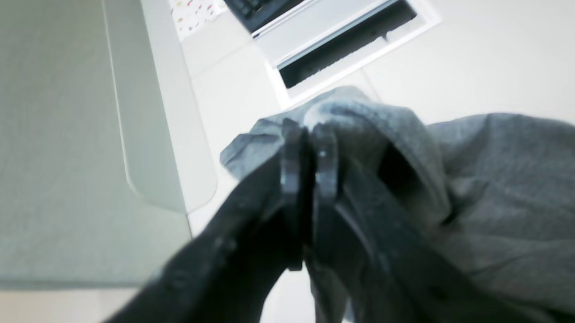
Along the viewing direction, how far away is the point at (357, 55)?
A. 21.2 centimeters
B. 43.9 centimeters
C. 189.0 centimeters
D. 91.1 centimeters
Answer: B
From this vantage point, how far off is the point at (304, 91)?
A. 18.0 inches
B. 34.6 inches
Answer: A
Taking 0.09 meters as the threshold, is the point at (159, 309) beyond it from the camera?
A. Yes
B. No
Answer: B
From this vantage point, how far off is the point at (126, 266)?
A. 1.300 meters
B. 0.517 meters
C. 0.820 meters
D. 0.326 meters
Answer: D
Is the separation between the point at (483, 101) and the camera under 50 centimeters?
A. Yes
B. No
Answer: A
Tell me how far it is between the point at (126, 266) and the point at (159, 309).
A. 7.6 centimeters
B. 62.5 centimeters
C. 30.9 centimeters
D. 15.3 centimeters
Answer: C
